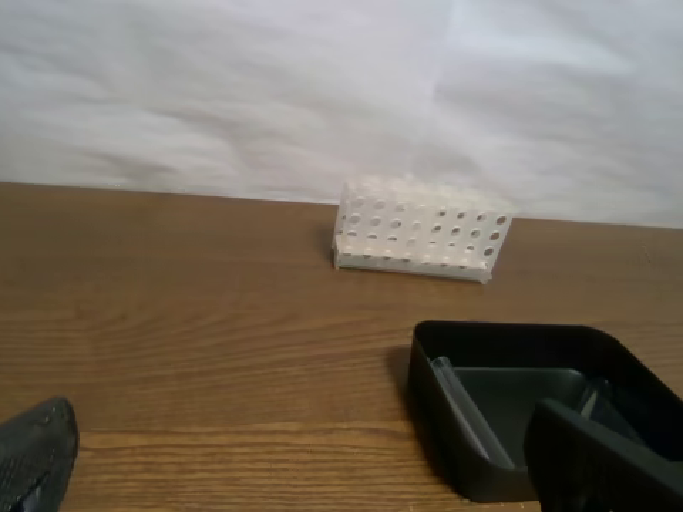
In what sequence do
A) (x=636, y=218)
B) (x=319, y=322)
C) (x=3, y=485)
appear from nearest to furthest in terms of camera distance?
(x=3, y=485)
(x=319, y=322)
(x=636, y=218)

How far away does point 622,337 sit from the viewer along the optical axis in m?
0.50

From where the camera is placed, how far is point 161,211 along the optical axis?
0.56 meters

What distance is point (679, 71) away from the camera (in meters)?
0.68

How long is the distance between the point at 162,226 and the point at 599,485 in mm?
519

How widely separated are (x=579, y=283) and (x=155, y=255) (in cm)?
50.1

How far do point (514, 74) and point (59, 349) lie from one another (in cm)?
61.6

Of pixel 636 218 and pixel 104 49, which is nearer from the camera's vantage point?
pixel 104 49

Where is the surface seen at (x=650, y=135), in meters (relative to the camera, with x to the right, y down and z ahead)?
(0.457, -0.179, 0.727)

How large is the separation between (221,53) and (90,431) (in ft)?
1.43

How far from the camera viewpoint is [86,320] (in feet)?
1.20

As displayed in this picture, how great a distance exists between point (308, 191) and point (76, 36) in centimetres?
33.5

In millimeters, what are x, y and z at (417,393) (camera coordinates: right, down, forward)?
(56, 103, 353)

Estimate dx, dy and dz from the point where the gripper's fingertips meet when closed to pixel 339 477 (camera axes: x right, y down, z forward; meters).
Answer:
(0.007, 0.103, 0.194)

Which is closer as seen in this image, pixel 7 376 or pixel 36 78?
pixel 7 376

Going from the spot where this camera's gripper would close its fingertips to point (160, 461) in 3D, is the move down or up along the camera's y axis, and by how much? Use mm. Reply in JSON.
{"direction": "down", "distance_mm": 90}

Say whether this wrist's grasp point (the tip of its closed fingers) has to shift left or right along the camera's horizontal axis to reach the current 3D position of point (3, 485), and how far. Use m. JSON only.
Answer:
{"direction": "left", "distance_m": 0.048}

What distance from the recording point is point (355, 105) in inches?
23.70

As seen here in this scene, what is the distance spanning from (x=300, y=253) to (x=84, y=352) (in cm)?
25.6

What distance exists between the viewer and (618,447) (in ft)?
0.26

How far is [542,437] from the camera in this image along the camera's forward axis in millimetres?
91

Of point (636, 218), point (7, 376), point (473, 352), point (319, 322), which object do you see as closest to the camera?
point (7, 376)

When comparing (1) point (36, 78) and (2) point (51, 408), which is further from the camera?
(1) point (36, 78)

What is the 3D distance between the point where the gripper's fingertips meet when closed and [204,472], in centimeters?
21.4

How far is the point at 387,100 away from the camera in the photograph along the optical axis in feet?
1.99

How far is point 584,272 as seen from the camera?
623 mm

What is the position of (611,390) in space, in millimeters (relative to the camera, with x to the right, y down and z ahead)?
(222, 111, 402)
